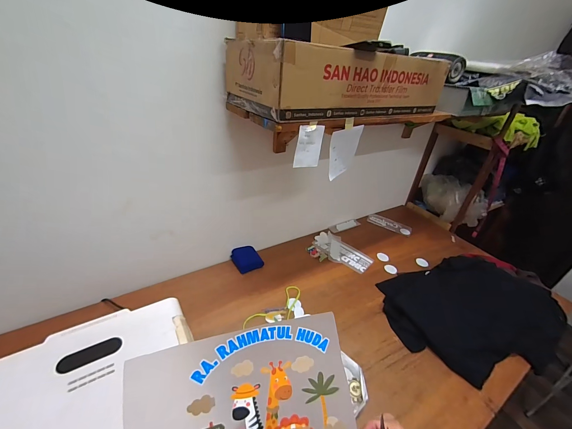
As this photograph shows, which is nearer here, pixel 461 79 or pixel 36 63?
pixel 36 63

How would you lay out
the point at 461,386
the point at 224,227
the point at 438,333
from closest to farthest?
the point at 461,386 → the point at 438,333 → the point at 224,227

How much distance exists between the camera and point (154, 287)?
100.3 cm

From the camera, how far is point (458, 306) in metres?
0.931

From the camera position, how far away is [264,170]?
3.460 feet

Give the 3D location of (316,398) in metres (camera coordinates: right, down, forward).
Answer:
(0.031, 0.189, 0.270)

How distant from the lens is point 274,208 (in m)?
1.173

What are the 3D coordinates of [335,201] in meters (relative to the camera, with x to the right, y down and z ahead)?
(0.262, -0.069, 1.401)

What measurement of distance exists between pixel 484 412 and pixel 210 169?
1127 mm

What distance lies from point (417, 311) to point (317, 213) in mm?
620

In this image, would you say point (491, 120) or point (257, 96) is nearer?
point (257, 96)

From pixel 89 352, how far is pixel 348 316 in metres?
0.791

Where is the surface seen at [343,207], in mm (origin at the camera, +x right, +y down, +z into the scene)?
(321, -42, 1461)

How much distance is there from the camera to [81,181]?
0.731m

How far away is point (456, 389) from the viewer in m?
0.785

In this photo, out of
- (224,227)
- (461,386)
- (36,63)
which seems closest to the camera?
(36,63)

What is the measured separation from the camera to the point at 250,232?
3.739 feet

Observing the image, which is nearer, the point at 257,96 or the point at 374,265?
the point at 257,96

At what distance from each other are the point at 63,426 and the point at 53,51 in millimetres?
739

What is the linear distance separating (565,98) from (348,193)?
2.900 ft

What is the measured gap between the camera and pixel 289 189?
117.7cm

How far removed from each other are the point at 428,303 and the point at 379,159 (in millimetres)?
795

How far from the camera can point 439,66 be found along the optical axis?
31.47 inches
